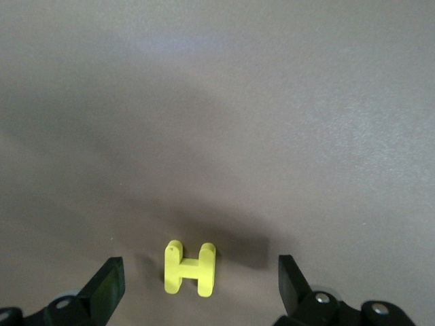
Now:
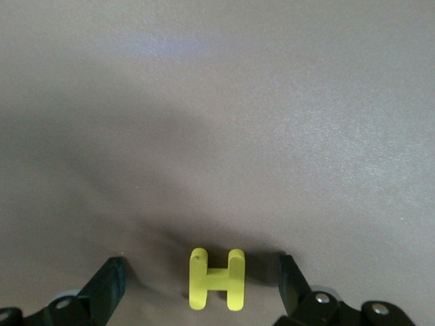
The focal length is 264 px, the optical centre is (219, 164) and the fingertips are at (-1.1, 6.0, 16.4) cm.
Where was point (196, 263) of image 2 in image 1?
[170, 253]
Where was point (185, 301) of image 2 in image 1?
[161, 284]
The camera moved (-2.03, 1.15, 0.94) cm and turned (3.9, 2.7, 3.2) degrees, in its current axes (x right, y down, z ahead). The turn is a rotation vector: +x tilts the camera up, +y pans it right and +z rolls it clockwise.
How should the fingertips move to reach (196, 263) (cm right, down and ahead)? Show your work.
Same point in image 1: (170, 253)
Lens distortion: small
Without the rotation = (170, 253) rotated by (-3.9, -2.7, -3.2) degrees = (161, 278)
Shift in x = 161 − 196 = -35 px
Pixels from centre = 161 − 219 = -58 px
Depth = (focal length × move right − pixels from centre × move ahead) / shift = (264 × (-2.03) − (-58) × 0.94) / (-35) = (-535.92 − (-54.52)) / (-35) = -481.4 / (-35) = 13.8 cm
Right of the camera = (x − centre x) × depth / focal length = (196 − 219) × 13.8 / 264 = -1.2 cm
Down from the camera = (y − centre y) × depth / focal length = (263 − 164) × 13.8 / 264 = 5.2 cm
From the fingertips = (right, down, depth) − fingertips = (-1.2, 5.2, 13.8) − (-1.1, 6.0, 16.4) = (-0.1, -0.8, -2.6) cm
Between the fingers? maybe
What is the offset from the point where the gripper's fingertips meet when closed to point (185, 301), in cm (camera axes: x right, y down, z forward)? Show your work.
Same point in image 1: (161, 284)
Lens distortion: small
Without the rotation = (161, 284) rotated by (-3.9, -2.7, -3.2) degrees = (153, 312)
Shift in x = 153 − 185 = -32 px
Pixels from centre = 153 − 219 = -66 px
Depth = (focal length × move right − pixels from centre × move ahead) / shift = (264 × (-2.03) − (-66) × 0.94) / (-32) = (-535.92 − (-62.04)) / (-32) = -473.88 / (-32) = 14.8 cm
Right of the camera = (x − centre x) × depth / focal length = (185 − 219) × 14.8 / 264 = -1.9 cm
Down from the camera = (y − centre y) × depth / focal length = (301 − 164) × 14.8 / 264 = 7.7 cm
From the fingertips = (right, down, depth) − fingertips = (-1.9, 7.7, 14.8) − (-1.1, 6.0, 16.4) = (-0.8, 1.7, -1.6) cm
Between the fingers? maybe
